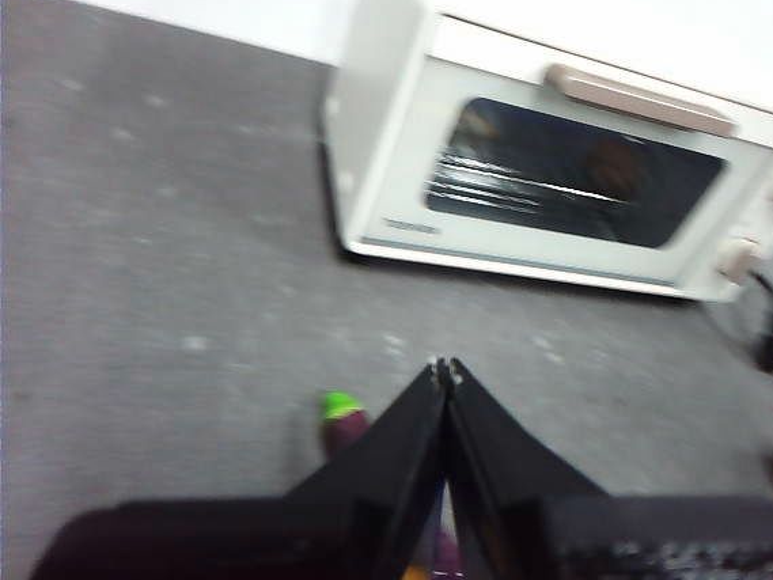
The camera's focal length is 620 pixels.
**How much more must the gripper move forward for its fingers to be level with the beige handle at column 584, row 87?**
26.3 cm.

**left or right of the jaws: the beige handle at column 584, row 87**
Right.

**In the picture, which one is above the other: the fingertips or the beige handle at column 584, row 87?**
The beige handle at column 584, row 87.

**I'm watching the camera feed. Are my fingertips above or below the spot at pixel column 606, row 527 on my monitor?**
Above.

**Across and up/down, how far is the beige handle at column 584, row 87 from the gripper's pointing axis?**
8.0 cm to the right, then 3.7 cm up.

